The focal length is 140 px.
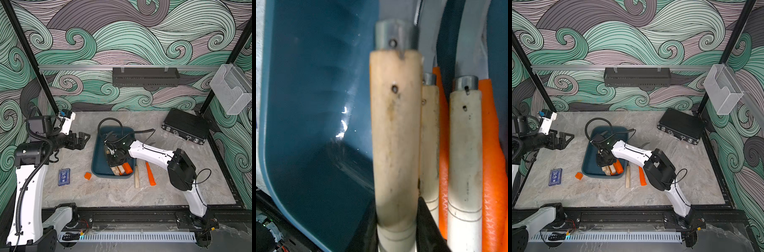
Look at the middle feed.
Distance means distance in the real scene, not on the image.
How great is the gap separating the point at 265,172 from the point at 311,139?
0.04 metres

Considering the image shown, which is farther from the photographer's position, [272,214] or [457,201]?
[272,214]

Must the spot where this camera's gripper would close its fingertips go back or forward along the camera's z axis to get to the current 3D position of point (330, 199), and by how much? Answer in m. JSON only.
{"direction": "forward", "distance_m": 0.053}

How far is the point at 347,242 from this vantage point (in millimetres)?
126

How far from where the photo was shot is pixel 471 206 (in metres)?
0.10

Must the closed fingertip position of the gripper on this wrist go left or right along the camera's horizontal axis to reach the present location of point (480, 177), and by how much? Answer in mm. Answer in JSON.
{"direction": "right", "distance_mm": 59}

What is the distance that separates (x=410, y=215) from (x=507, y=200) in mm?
85

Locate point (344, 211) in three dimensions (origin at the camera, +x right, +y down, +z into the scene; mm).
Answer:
(-36, 78, 144)

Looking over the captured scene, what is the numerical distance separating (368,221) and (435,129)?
6.9 centimetres

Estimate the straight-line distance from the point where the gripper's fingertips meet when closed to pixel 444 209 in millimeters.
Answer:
49

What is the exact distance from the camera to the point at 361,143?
170mm

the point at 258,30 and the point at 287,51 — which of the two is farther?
the point at 258,30

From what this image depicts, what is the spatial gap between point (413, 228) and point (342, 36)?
144 mm

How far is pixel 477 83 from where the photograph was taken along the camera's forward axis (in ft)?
0.30

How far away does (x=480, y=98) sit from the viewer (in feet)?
0.29

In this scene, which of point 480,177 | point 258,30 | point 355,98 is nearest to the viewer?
point 480,177

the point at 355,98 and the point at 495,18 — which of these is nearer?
the point at 495,18

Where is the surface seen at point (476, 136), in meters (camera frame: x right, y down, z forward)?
(0.064, 0.006, 0.090)

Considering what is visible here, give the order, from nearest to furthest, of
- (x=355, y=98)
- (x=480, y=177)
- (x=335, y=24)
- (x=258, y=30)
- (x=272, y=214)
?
(x=480, y=177)
(x=335, y=24)
(x=355, y=98)
(x=258, y=30)
(x=272, y=214)

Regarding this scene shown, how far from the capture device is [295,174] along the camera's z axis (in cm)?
15.1

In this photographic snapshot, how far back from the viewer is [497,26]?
95 millimetres

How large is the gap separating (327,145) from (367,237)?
0.13 metres

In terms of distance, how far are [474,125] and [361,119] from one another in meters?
0.11

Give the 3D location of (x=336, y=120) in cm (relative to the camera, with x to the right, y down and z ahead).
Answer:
(-5.1, -0.6, 17.1)

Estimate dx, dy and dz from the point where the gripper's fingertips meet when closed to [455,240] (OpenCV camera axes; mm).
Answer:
(46, 31, 8)

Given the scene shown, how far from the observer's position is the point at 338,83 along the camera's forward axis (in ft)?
0.49

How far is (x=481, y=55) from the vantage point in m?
0.10
